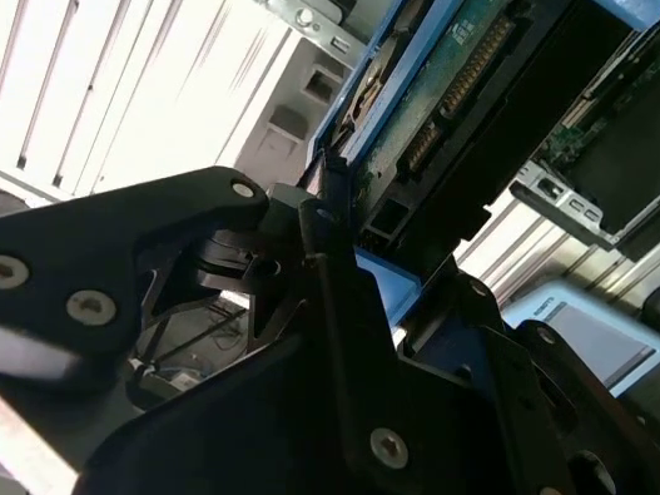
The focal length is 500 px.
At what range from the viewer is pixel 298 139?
18.49 inches

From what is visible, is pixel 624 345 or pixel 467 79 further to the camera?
pixel 624 345

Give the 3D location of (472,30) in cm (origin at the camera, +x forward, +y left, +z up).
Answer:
(11.5, -3.4, 5.1)

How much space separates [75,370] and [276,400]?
0.088 feet

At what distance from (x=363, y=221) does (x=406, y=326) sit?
0.031m

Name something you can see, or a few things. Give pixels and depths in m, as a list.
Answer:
- disk (471, 75): 0.112 m

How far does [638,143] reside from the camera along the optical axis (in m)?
0.410

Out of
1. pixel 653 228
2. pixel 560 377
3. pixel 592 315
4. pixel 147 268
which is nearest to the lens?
pixel 147 268

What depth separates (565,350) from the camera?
0.117m

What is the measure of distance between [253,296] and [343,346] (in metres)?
0.039

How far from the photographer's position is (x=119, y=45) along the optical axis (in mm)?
476

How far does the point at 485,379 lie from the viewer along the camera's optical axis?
0.301 feet

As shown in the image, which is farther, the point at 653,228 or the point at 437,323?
the point at 653,228

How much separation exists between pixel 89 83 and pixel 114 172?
0.321 feet

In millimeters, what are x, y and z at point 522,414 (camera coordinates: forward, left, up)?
(83, -33, -28)

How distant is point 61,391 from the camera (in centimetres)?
6.5

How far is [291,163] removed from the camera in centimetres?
52.3

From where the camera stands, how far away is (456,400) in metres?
0.088
